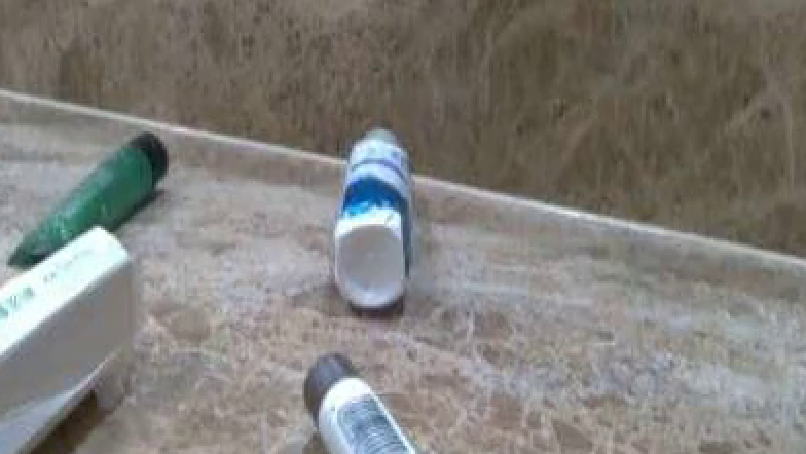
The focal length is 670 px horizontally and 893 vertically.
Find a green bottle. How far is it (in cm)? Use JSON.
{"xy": [114, 192], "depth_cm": 35.6}
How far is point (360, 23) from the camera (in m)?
0.424
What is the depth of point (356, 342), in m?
0.295
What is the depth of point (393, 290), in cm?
30.5
